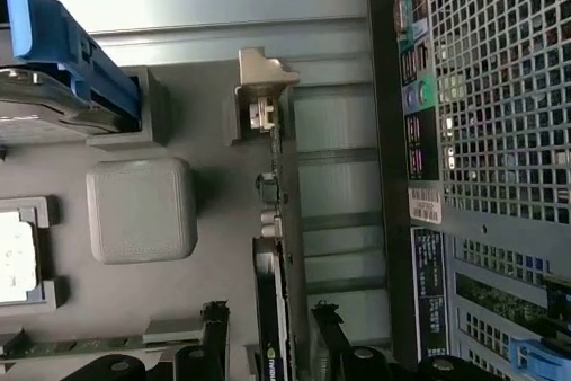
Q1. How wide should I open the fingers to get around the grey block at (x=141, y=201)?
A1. 29 mm

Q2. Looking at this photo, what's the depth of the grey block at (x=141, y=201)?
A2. 122 mm

